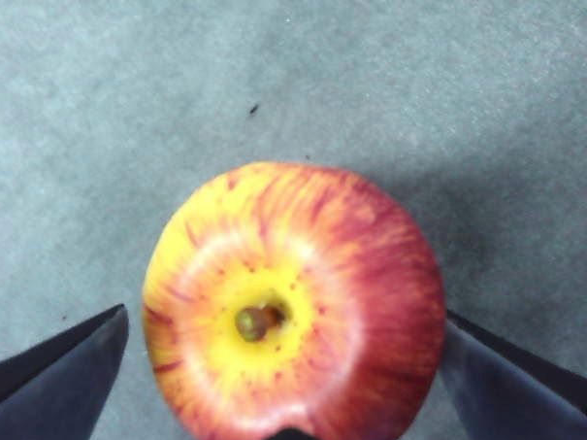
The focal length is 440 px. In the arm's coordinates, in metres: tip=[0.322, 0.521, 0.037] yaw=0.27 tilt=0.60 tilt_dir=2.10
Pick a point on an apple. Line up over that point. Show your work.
Apple: at (290, 311)
Spot straight below the gripper: (283, 316)
Offset right in the picture ≈ 0.007 m
Offset up in the picture ≈ 0.000 m
Picture right, in the arm's axes = (cos(yaw), sin(yaw)) = (cos(0.27), sin(0.27)) = (0.964, 0.267)
Picture up, in the arm's axes = (-sin(yaw), cos(yaw)) = (-0.267, 0.964)
Move = offset right * picture right + offset up * picture up = 0.007 * (0.964, 0.267) + 0.000 * (-0.267, 0.964) = (0.007, 0.002) m
New position = tip + move = (0.322, 0.521) + (0.007, 0.002) = (0.329, 0.523) m
Length of the move = sqrt(0.007^2 + 0.002^2) = 0.007 m
Lined up before the move (within 0.02 m)? 0.007 < 0.02, so yes
